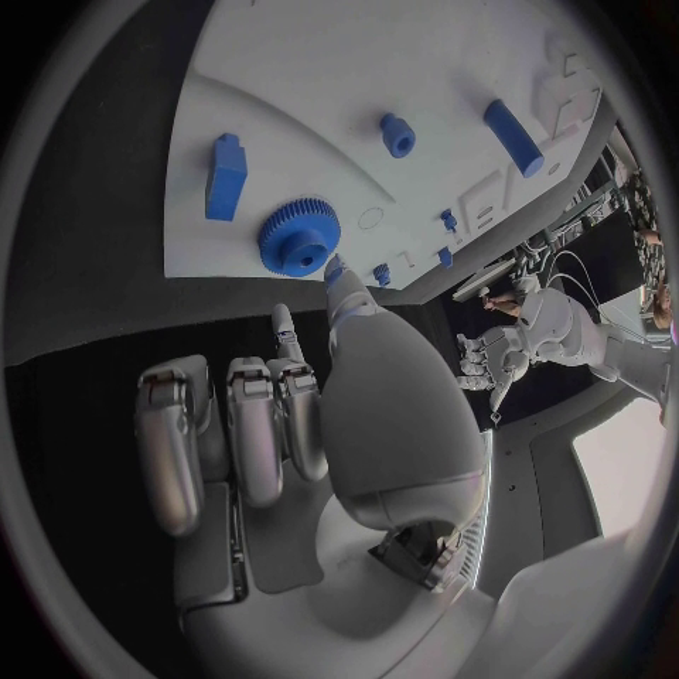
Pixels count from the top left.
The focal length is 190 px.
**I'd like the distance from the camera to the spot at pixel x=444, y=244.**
24.5 centimeters

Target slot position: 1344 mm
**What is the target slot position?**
The target slot position is 1344 mm.

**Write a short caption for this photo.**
A robot hand reaches toward blue parts on a white board.

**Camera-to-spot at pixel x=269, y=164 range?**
7.7 centimeters

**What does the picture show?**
A wide-angle view from a robot's wrist shows its grey hand reaching toward a white board with several blue parts on it, with another robotic hand off to the right.

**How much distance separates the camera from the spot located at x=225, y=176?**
5.1 centimeters

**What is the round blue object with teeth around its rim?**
A blue gear

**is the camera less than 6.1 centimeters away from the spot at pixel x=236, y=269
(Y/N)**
N

